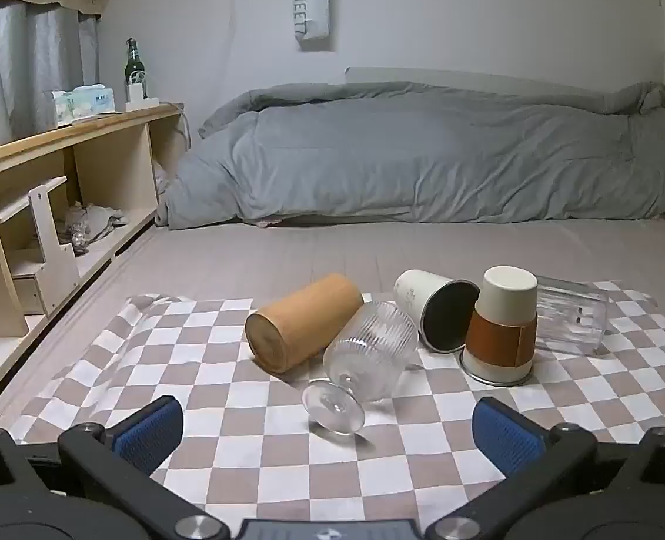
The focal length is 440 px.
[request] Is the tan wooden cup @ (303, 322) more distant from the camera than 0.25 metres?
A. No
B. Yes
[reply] B
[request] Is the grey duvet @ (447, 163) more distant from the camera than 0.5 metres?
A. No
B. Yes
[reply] B
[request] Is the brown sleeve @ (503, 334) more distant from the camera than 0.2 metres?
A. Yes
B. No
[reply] A
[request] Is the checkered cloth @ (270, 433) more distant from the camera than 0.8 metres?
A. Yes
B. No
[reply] B
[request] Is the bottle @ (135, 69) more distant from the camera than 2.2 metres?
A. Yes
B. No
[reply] B
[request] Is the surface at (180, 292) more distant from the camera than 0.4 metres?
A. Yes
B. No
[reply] A
